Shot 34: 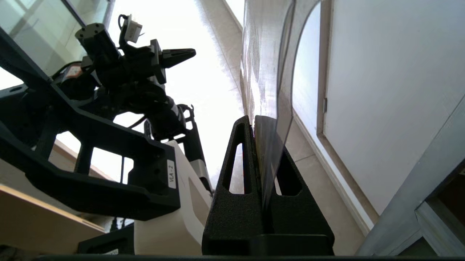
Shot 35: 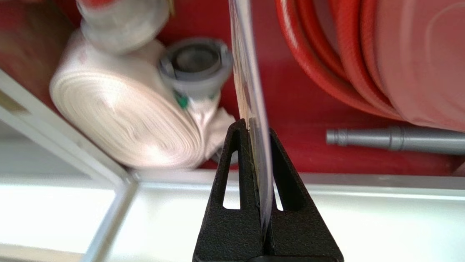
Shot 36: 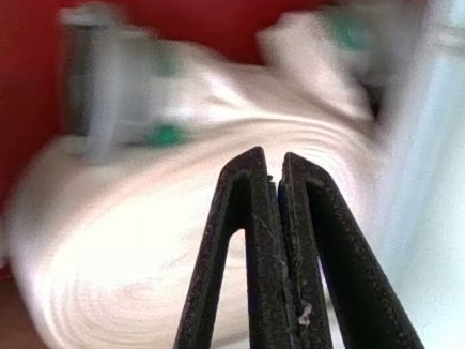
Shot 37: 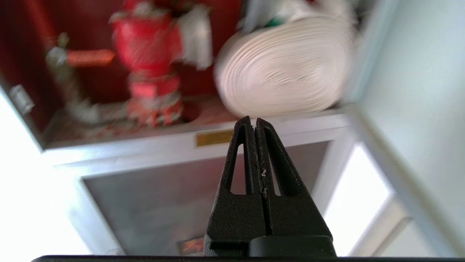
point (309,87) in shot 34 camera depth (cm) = 120
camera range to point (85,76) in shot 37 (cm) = 46
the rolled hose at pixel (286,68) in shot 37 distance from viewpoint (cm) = 47
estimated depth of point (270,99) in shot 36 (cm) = 49
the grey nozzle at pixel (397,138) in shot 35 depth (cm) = 45
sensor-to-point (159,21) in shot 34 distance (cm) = 318
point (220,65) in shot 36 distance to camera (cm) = 48
